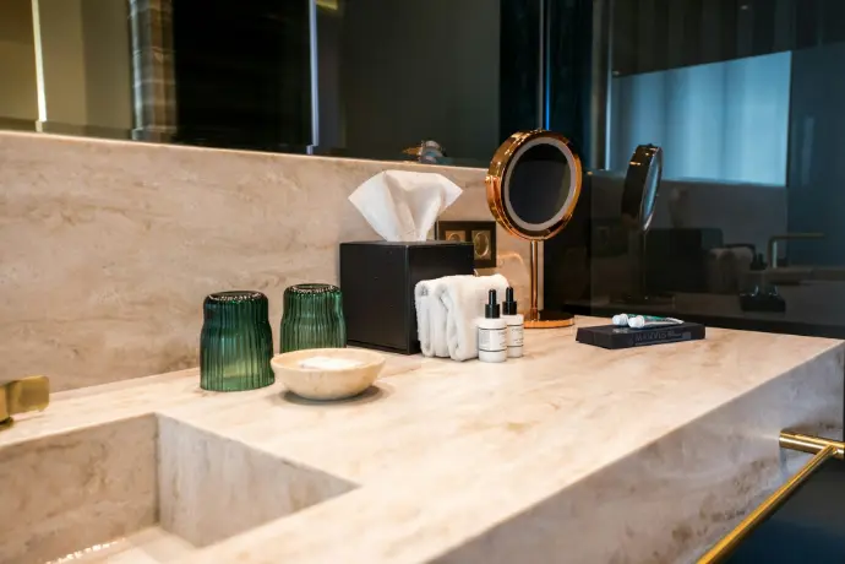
What's the spatial distance between the white ceramic bowl near (328,375) and the white tissue near (404,202)? (Unit: cm) Answer: About 35.6 cm
So how far is the folded white towel near (453,313) from the mirror stand near (534,308)? (Unit: cm) Answer: About 30.1 cm
How far is the black tissue box near (392,287) located from the green glass drinking glass near (235,342)? (Unit: cm) Answer: About 22.9 cm
Estimate the distance that separates the point at (756,416) and the point at (283,16). (Unit: cm) Answer: About 73.9 cm
Say which is nearer to the lens: the black tissue box near (392,287) or the green glass drinking glass near (235,342). Answer: The green glass drinking glass
Can you tell if the mirror stand is more than 300 cm away from the camera? Answer: No
What distance is the white ceramic bowl from the camera at? (Unit: cm) Answer: About 94.1 cm
How long would a straight line from the point at (48,358) to the point at (352,307) be? (Unit: cm) Answer: About 36.6 cm
